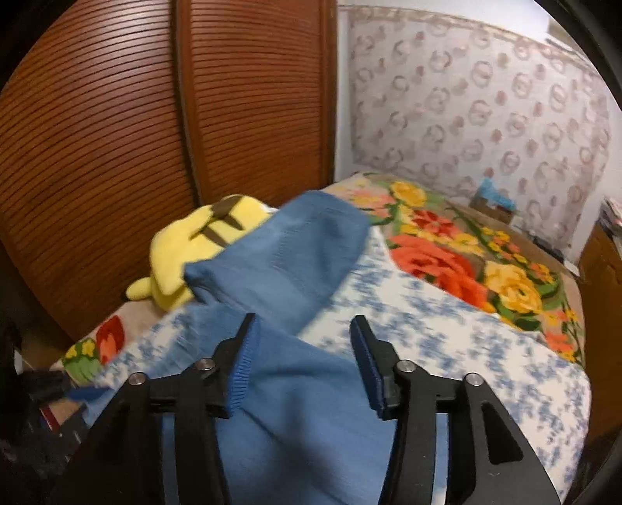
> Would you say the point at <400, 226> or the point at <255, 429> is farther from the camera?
I'd go with the point at <400, 226>.
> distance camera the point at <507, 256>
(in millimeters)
777 millimeters, roughly.
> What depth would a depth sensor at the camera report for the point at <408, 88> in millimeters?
It's about 1362 millimeters away.
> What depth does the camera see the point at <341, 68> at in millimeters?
Depth: 1547 millimeters.
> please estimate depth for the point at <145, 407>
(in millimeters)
About 50 millimeters.
